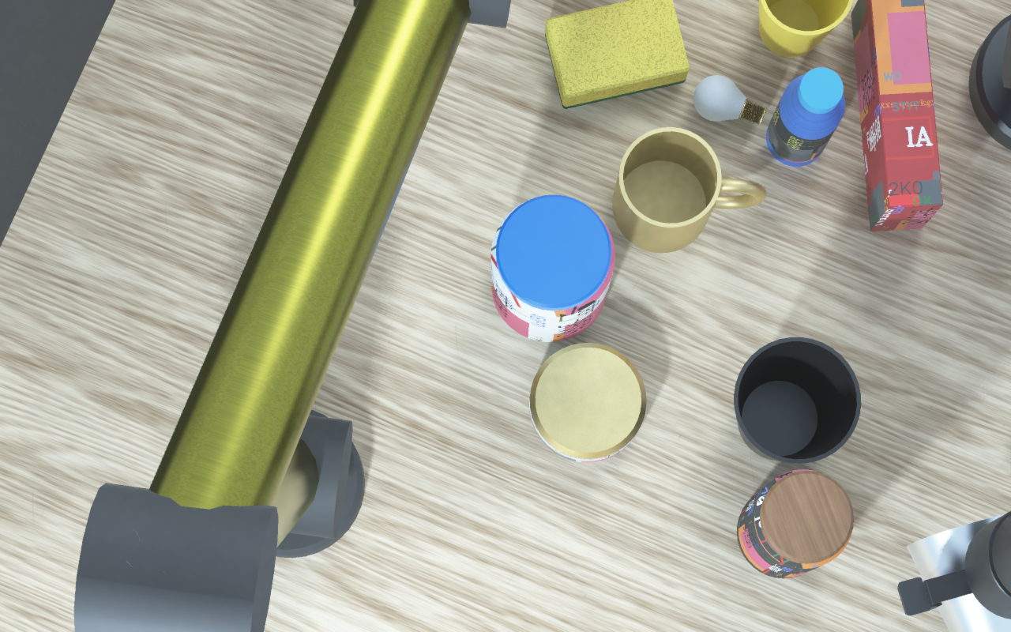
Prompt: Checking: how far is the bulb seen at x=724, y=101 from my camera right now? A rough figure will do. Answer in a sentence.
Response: The bulb seen at x=724, y=101 sits 1.8m from the camera.

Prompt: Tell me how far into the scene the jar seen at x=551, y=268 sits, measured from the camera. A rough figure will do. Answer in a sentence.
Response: Seen from the camera, the jar seen at x=551, y=268 lies at a depth of 1.7m.

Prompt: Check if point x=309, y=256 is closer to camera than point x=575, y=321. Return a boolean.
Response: true

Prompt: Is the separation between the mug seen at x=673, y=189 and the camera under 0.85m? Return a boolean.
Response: false

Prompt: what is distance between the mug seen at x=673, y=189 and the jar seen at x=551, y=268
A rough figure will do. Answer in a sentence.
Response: Measured in 3D, the distance from the mug seen at x=673, y=189 to the jar seen at x=551, y=268 is 0.2m.

